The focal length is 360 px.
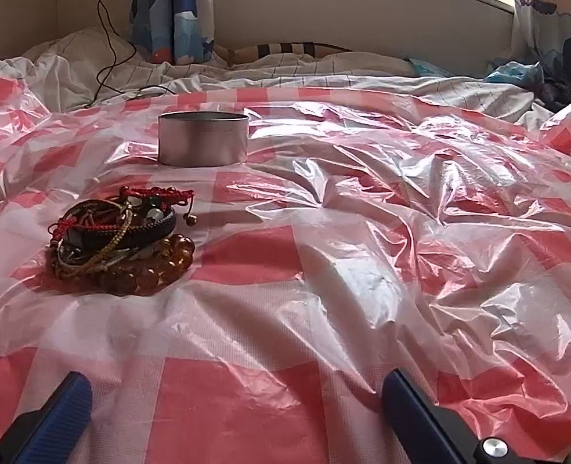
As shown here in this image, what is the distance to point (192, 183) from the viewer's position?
11.05 inches

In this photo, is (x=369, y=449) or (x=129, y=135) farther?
(x=129, y=135)

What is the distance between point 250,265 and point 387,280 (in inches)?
2.82

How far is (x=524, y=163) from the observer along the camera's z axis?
0.411 meters

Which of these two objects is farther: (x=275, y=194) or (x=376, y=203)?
(x=275, y=194)

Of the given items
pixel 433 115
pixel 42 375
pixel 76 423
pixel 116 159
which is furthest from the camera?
pixel 433 115

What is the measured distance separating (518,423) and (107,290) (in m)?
0.204

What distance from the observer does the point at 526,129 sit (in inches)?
25.45

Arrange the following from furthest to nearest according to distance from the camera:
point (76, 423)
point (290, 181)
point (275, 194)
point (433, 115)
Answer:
point (433, 115), point (290, 181), point (275, 194), point (76, 423)

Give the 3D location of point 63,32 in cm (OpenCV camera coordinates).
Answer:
(-79.0, -79.8, 100.5)

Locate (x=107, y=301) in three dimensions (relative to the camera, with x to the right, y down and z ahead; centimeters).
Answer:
(-8.4, 3.2, 15.2)

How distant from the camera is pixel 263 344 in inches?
5.03

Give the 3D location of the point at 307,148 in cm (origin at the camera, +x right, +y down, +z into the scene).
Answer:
(2.4, -8.9, 37.2)

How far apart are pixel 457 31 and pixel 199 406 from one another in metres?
1.455

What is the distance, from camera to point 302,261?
17.7 centimetres

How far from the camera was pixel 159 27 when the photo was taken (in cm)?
87.5

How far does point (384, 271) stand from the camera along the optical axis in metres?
0.166

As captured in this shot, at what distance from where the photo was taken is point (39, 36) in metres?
0.908

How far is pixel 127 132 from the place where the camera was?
0.416 metres

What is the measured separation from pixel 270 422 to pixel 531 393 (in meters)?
0.113

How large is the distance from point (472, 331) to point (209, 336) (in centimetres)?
12.2

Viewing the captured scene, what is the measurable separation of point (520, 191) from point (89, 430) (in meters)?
0.407

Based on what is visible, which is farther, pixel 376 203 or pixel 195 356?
pixel 376 203
